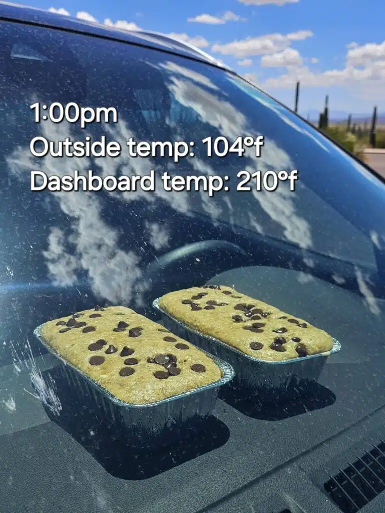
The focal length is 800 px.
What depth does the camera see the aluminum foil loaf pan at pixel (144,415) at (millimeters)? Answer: 900mm
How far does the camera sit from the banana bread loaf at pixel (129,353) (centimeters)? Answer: 92.1cm
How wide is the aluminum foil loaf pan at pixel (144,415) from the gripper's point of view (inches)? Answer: 5.3in
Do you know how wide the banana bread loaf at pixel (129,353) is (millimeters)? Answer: 96mm
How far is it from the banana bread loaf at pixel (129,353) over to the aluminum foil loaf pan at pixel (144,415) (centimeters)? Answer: 7.2cm
